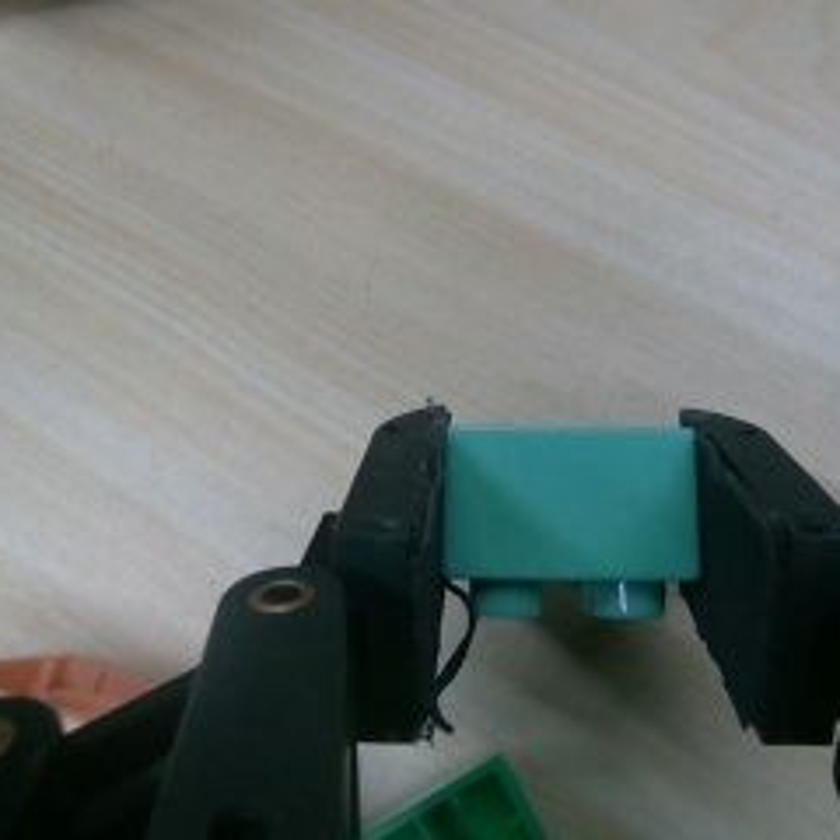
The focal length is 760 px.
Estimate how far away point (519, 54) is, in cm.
15.4
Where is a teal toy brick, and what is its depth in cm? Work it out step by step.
Pixel: (568, 498)
Edges: (572, 428), (572, 582)
Span in pixels = 582 - 428 = 154 px
Real span: about 1.8 cm
Depth = focal length * real span / span in pixels = 760 * 1.8 / 154 = 8.9 cm
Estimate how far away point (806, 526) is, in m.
0.072
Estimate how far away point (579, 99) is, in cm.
15.0
